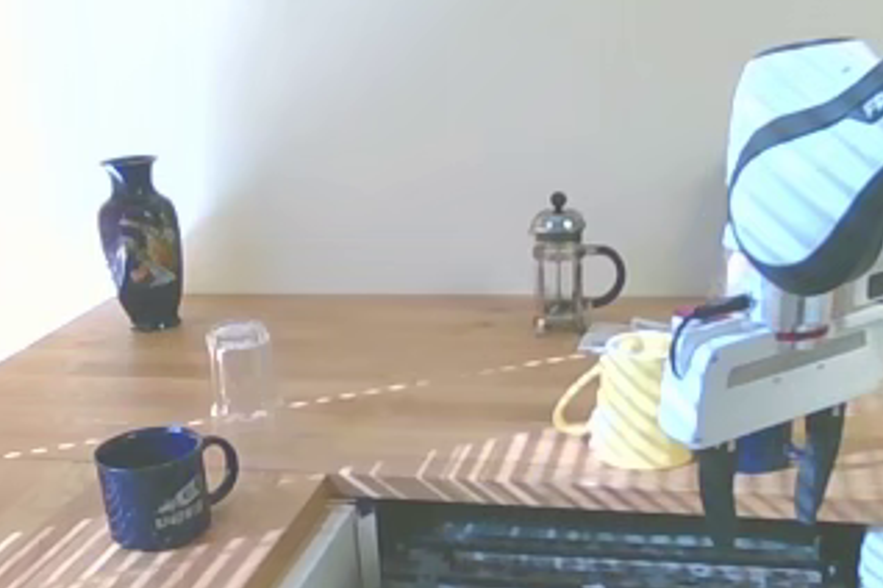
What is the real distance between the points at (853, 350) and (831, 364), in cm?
2.3
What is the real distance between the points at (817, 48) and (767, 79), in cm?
3.3
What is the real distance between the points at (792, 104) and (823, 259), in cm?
14.4
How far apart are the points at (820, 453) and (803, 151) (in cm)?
30.9
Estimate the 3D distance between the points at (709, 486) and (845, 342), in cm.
14.3
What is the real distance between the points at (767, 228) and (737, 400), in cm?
17.6
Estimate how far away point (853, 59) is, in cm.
67.7
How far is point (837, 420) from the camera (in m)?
0.83
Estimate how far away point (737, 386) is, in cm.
75.4
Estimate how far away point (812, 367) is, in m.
0.79
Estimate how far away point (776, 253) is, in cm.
61.2
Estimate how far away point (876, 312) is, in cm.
78.7
